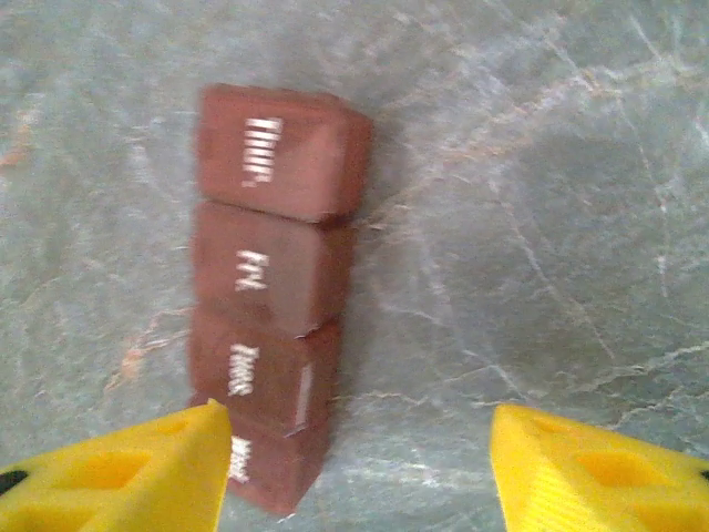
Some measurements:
If I'm looking through this camera, how far away is the point at (616, 459)? A rough figure will do.
I'd say 3 inches.
Depth reading at the point at (408, 62)? A rough figure will do.
It's roughly 4 inches from the lens.
The point at (616, 459) to the point at (41, 63), how far? A rough figure will do.
About 8 inches, straight-line.
From the camera's point of view, is the point at (247, 394) more than 2 inches away?
Yes
Tell me if the point at (41, 63) is farther away than the point at (487, 486).
Yes
the depth at the point at (383, 308)? A rough figure will do.
Estimated at 5 inches.
